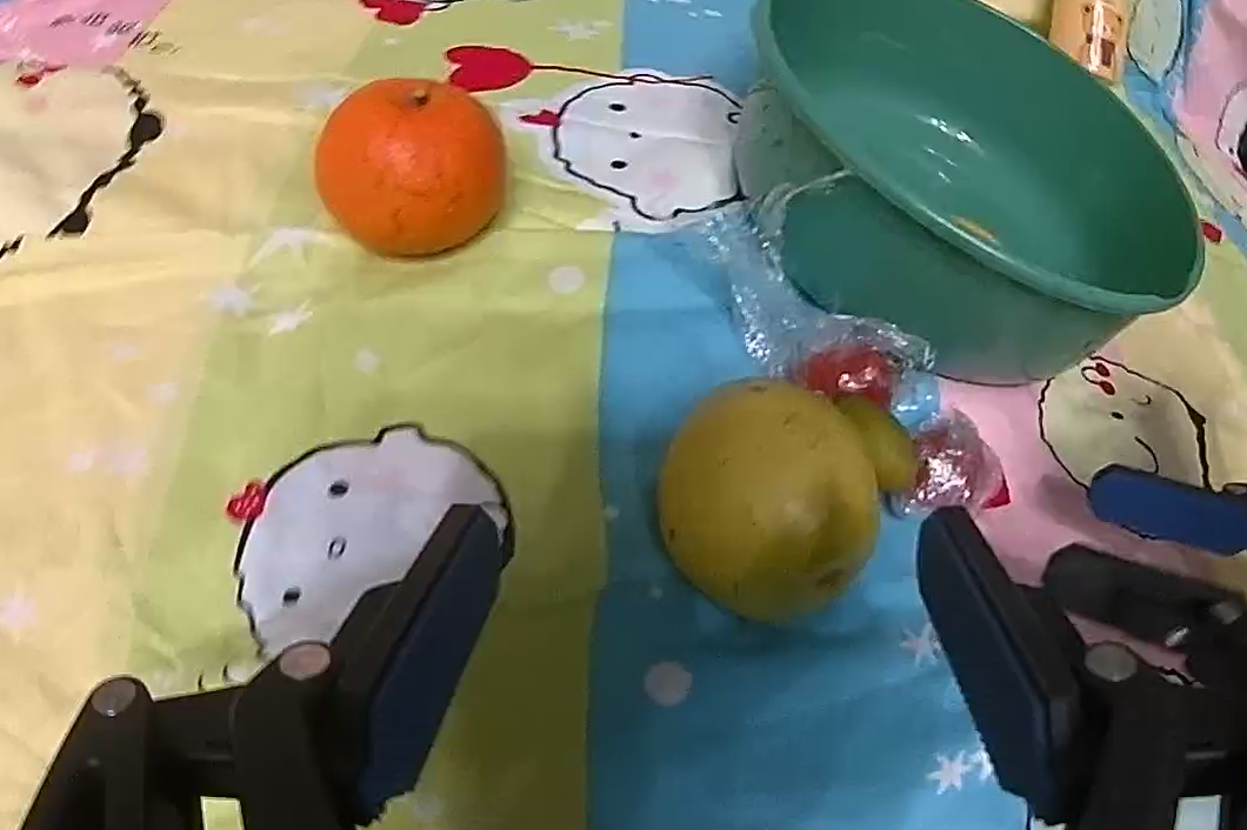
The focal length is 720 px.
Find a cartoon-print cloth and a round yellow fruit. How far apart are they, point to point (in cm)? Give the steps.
Cartoon-print cloth: pixel (104, 408), depth ≈ 15.1 cm
Round yellow fruit: pixel (771, 488), depth ≈ 15.5 cm
Gap across the image ≈ 18.9 cm
Depth gap = 15.5 - 15.1 = 0.4 cm
Distance = √(gap across the image² + depth gap²) = √(18.9² + 0.4²) = 18.9 cm
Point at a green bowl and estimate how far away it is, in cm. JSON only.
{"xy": [999, 212], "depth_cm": 34.7}
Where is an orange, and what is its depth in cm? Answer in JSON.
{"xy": [411, 154], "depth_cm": 19.6}
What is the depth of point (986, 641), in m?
0.085
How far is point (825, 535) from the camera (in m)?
0.156
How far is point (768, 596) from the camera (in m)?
0.157
